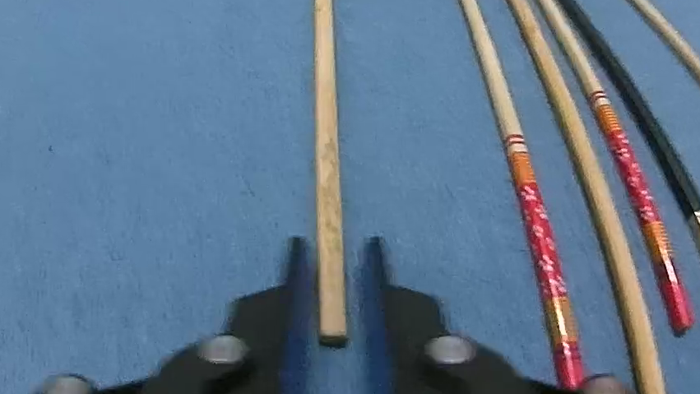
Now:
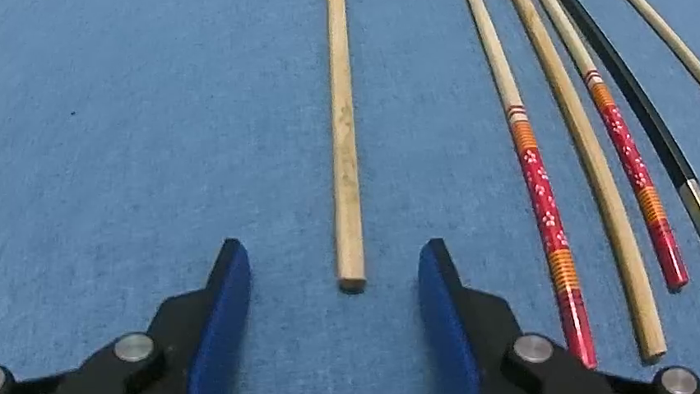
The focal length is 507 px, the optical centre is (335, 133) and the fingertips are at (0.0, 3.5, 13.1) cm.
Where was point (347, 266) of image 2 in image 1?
[328, 323]
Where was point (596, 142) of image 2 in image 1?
[600, 172]
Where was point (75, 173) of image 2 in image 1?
[60, 215]
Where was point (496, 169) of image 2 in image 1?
[491, 206]
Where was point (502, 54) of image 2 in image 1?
[500, 75]
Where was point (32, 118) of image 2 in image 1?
[18, 152]
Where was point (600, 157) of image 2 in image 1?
[604, 189]
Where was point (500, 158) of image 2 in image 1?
[496, 194]
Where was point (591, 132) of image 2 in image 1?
[594, 162]
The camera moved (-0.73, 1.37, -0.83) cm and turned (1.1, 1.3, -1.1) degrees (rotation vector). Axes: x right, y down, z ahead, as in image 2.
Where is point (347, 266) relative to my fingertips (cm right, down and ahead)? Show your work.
Same point in image 1: (328, 323)
Lens distortion: too large to triangulate
Depth ≈ 12.5 cm
Right of the camera = (x - centre x) * depth / focal length = (347 - 335) * 12.5 / 507 = 0.3 cm
Down from the camera = (y - centre y) * depth / focal length = (266 - 133) * 12.5 / 507 = 3.3 cm
Offset = (right, down, depth) - fingertips = (0.3, 3.3, 12.5) - (0.0, 3.5, 13.1) = (0.3, -0.2, -0.6) cm
Between the fingers? yes
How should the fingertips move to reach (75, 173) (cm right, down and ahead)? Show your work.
Same point in image 1: (60, 215)
Lens distortion: too large to triangulate
Depth ≈ 14.3 cm
Right of the camera ≈ -8.1 cm
Down from the camera ≈ 1.2 cm
Offset = (right, down, depth) - fingertips = (-8.1, 1.2, 14.3) - (0.0, 3.5, 13.1) = (-8.1, -2.3, 1.2) cm
Between the fingers? no
